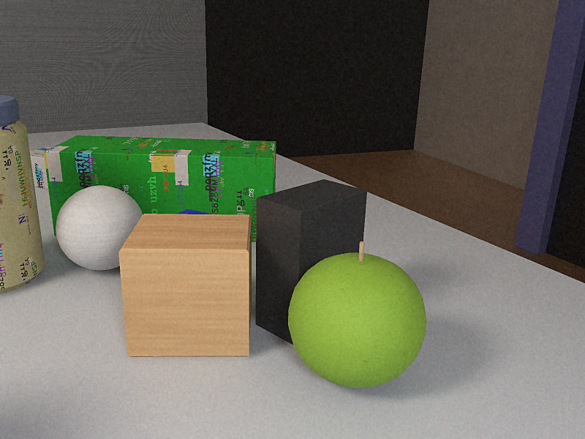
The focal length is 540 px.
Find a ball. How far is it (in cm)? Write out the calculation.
Position in the image: (96, 226)
Endpoints: (77, 264), (112, 187)
Span in the image = √((112 − 77)² + (264 − 187)²) = 85 px
Real span ≈ 6.1 cm
Depth = focal length × real span / span in the image = 540 × 6.1 / 85 = 38.8 cm
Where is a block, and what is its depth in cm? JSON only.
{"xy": [187, 285], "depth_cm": 29.3}
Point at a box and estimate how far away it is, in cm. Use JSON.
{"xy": [301, 241], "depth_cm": 30.0}
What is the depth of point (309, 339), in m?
0.265
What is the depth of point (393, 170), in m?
3.394
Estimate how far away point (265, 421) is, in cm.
26.1
